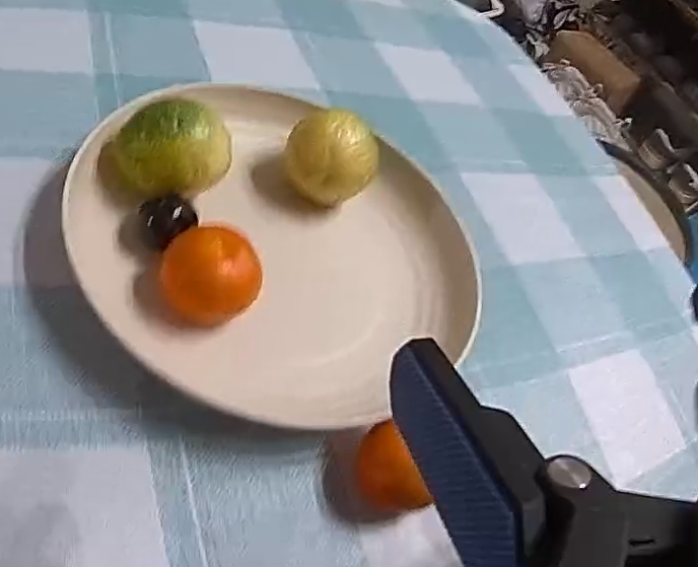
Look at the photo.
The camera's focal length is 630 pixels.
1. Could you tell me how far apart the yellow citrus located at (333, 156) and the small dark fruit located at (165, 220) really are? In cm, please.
8.8 centimetres
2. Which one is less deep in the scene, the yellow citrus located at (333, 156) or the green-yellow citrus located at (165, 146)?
the green-yellow citrus
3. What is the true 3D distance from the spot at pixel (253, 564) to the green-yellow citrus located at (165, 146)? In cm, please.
17.4 centimetres
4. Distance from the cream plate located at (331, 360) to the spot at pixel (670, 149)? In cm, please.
162.8 centimetres
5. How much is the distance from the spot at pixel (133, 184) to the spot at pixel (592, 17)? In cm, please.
189.5 centimetres
